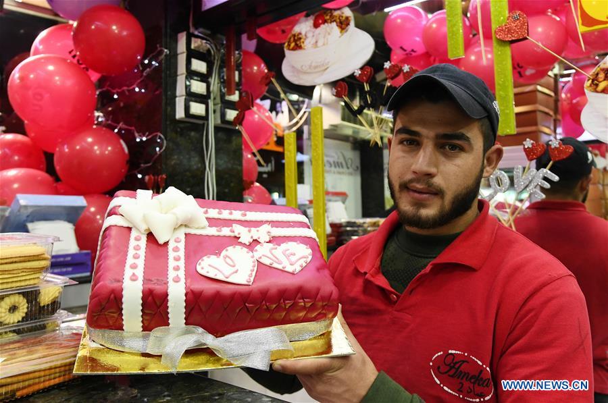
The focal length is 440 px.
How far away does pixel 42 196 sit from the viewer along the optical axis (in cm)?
261

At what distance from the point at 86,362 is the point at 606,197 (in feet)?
7.67

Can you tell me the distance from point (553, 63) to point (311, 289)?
70.3 inches

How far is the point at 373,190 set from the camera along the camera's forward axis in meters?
3.92

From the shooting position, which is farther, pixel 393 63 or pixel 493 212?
pixel 393 63

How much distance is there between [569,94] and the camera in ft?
7.14

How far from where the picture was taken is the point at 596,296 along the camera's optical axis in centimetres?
193

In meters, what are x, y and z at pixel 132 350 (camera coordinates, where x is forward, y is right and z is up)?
(0.91, -0.36, -0.31)

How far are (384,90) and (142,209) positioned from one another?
1.82 m

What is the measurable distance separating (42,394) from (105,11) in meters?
2.60

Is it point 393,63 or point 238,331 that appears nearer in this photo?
point 238,331

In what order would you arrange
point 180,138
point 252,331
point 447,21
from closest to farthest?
point 252,331 < point 447,21 < point 180,138

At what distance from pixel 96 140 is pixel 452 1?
7.88ft

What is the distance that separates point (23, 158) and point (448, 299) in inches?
137

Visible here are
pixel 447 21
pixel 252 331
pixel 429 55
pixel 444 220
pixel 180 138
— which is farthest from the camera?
pixel 180 138

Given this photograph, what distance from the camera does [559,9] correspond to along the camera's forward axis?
6.90 ft

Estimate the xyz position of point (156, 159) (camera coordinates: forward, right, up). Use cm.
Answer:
(329, -110, 31)

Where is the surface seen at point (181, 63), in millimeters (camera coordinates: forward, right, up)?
(3234, -902, 1019)

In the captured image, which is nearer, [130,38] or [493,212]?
[493,212]

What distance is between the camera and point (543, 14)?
2.07 metres

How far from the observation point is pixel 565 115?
7.36 ft

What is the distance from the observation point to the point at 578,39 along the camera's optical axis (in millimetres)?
1977

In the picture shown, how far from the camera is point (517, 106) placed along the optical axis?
2.22 metres
